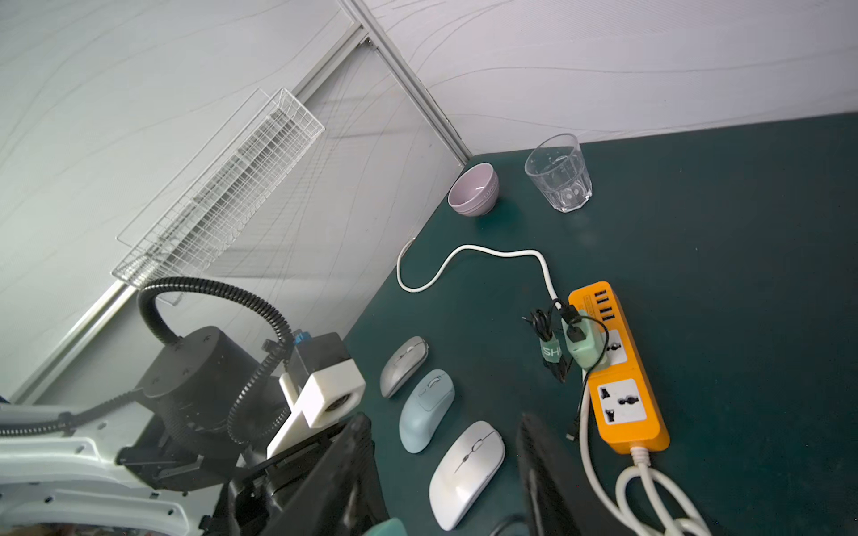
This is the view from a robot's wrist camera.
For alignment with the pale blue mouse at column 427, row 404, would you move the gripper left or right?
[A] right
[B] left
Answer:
[B]
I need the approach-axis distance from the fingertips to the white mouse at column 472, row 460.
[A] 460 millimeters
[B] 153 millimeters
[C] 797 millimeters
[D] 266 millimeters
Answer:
[B]
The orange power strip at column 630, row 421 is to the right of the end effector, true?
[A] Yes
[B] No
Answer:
[A]
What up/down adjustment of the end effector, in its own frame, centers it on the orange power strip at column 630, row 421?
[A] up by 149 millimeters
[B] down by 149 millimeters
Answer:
[B]
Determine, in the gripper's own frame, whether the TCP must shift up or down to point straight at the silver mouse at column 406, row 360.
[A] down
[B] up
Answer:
[A]
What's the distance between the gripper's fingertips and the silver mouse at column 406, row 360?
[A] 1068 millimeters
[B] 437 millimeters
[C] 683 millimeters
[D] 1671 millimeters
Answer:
[B]
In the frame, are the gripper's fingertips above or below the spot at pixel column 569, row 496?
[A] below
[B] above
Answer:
[B]
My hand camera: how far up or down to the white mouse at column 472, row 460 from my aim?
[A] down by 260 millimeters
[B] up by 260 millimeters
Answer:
[A]
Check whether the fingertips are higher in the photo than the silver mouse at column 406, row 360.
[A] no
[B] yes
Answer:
[A]
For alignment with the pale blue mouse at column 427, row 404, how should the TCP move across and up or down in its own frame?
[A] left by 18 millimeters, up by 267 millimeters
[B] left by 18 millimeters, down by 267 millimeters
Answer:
[B]
